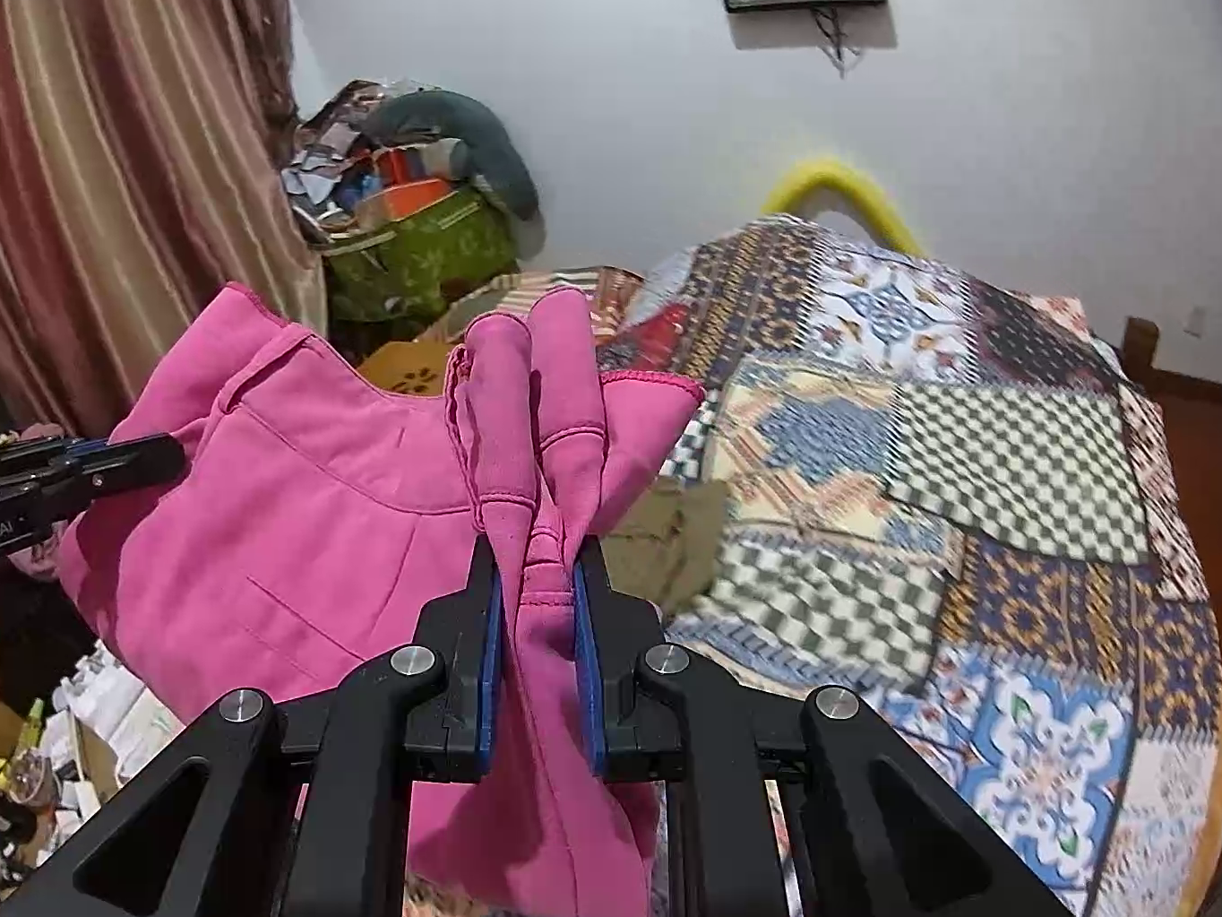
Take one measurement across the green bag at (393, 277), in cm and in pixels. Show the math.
Real size ~ 63.1 cm
Edge pixels: (330, 305), (506, 228)
Size in the image = sqrt((506 - 330)**2 + (305 - 228)**2) = 192 px
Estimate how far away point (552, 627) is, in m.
0.103
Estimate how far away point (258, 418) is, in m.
0.206
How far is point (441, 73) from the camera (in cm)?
153.8
